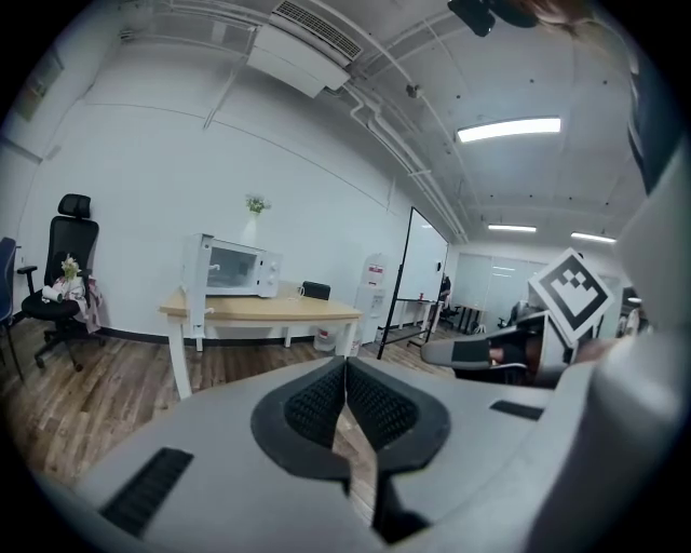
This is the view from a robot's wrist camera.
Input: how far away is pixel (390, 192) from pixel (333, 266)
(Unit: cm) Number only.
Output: 175.4
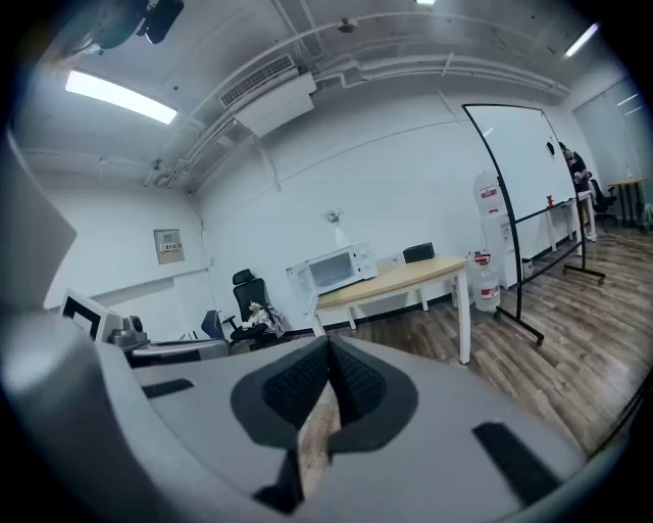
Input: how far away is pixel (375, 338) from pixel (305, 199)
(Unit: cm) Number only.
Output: 186.6
